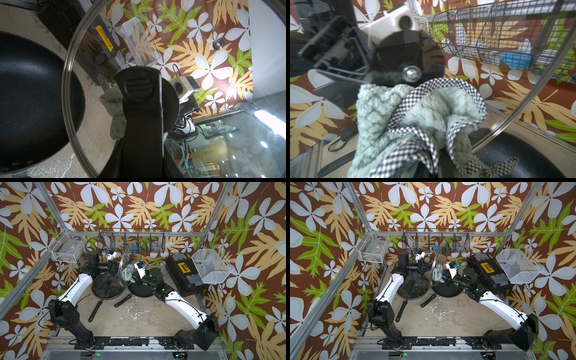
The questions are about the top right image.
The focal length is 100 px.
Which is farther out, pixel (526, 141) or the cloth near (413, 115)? Pixel (526, 141)
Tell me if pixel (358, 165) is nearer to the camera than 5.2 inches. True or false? True
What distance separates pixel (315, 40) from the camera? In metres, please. 0.11 metres
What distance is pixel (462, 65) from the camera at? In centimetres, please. 56 centimetres
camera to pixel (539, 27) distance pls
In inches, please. 11 inches
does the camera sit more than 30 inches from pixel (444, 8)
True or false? False
